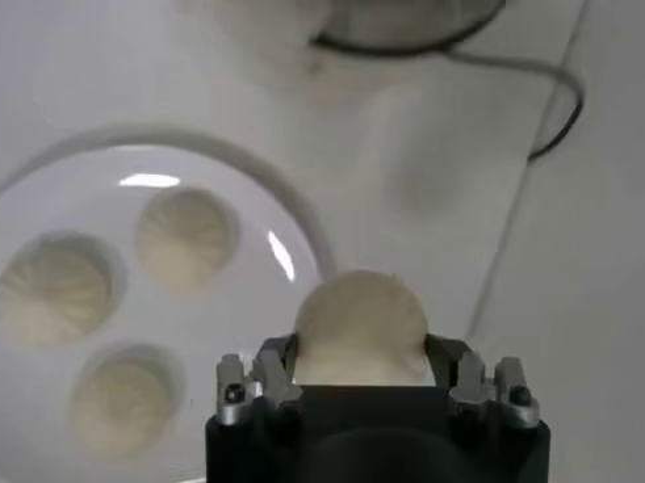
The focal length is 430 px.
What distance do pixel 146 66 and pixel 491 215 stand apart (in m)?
0.440

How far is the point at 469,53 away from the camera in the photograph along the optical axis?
537 millimetres

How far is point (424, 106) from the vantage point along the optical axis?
1.716ft

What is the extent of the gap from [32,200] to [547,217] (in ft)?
1.739

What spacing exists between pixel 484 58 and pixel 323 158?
25.6cm

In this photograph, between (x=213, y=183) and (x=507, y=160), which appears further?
(x=507, y=160)

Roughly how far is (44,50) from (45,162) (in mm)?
102

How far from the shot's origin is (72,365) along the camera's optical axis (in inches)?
16.59

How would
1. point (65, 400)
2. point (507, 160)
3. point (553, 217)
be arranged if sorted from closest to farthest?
1. point (65, 400)
2. point (553, 217)
3. point (507, 160)

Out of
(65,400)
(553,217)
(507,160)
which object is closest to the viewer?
(65,400)

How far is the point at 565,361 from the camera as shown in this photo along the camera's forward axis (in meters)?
0.443

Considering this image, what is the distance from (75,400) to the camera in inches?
16.69

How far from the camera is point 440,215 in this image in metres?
0.540

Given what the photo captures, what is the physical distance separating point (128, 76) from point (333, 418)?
40.4 cm

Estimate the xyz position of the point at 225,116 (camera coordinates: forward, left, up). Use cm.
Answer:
(45.4, 10.1, 13.1)

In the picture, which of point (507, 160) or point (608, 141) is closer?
point (608, 141)

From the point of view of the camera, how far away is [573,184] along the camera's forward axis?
0.480m

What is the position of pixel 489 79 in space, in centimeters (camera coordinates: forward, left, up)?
(54.8, -21.7, 21.1)

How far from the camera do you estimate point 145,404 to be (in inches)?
17.48

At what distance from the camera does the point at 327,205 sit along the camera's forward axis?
19.44 inches

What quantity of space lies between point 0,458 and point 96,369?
10.7 cm

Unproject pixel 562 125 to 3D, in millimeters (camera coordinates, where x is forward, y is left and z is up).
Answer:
(512, -295, 143)

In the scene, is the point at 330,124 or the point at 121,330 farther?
the point at 330,124
